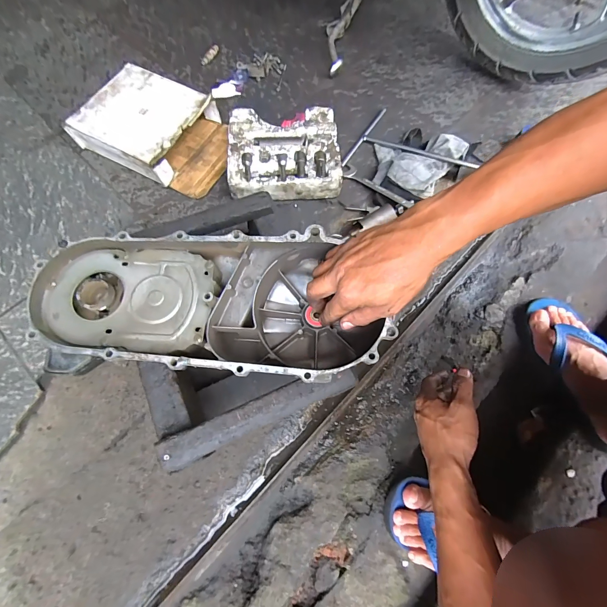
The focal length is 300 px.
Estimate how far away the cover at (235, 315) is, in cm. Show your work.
Edge pixels: (30, 322), (394, 324)
Physical size ≈ 43.5 cm
Size in pixels = √((394 − 30)² + (324 − 322)²) = 364 px
Depth = focal length × physical size ÷ size in pixels = 300 × 43.5 ÷ 364 = 35.9 cm
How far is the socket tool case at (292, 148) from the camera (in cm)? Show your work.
Edge pixels: (227, 154), (340, 154)
Physical size ≈ 23.0 cm
Size in pixels = 340 − 227 = 113 px
Depth = focal length × physical size ÷ size in pixels = 300 × 23.0 ÷ 113 = 61.1 cm
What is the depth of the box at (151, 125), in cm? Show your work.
Edge pixels: (64, 128), (221, 124)
Physical size ≈ 32.7 cm
Size in pixels = √((221 − 64)² + (128 − 124)²) = 157 px
Depth = focal length × physical size ÷ size in pixels = 300 × 32.7 ÷ 157 = 62.5 cm
